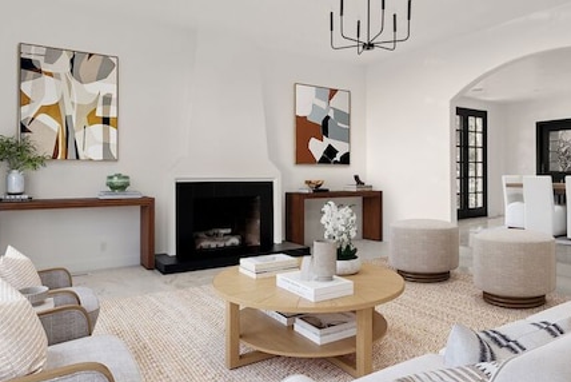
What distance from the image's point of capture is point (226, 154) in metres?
5.12

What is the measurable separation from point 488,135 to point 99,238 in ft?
28.0

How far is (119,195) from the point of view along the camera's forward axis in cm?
447

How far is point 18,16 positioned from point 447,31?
476 cm

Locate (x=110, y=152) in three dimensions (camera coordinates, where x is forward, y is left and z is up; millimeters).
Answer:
(4615, 1919, 418)

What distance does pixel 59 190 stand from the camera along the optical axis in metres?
4.39

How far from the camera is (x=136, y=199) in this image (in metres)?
4.44

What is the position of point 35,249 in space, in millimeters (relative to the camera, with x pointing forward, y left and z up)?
(4296, 2546, -588)

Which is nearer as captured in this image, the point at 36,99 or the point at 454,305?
the point at 454,305

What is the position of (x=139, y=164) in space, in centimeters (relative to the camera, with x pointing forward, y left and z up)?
(483, 167, 30)

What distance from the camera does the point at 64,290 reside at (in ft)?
7.41

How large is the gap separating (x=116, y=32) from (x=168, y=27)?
610 millimetres

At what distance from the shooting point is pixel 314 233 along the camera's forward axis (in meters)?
6.41

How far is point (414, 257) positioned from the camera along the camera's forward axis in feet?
13.5

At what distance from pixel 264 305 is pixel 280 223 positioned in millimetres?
3304

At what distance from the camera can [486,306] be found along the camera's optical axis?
11.4 feet

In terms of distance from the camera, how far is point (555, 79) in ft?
24.7

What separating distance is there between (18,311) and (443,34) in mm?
5390

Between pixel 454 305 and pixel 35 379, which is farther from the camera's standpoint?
pixel 454 305

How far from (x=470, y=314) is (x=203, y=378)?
6.71 feet

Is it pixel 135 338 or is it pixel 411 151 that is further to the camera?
pixel 411 151

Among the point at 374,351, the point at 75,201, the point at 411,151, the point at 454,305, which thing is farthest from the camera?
the point at 411,151

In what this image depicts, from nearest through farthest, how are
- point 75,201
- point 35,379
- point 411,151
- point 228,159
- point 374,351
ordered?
point 35,379, point 374,351, point 75,201, point 228,159, point 411,151
